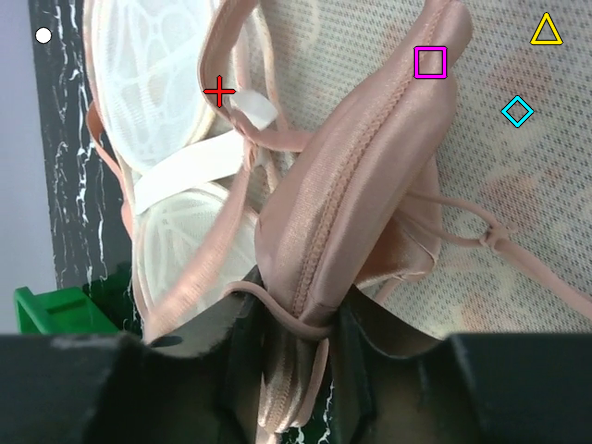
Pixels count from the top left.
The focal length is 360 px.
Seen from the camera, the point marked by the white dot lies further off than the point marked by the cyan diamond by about 25.2 centimetres.
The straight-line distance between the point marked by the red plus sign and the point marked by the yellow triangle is 12.9 centimetres.
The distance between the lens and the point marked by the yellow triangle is 11.9 centimetres.
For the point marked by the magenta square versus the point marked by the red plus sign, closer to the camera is the point marked by the magenta square.
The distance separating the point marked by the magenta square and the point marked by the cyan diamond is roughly 5.0 centimetres.
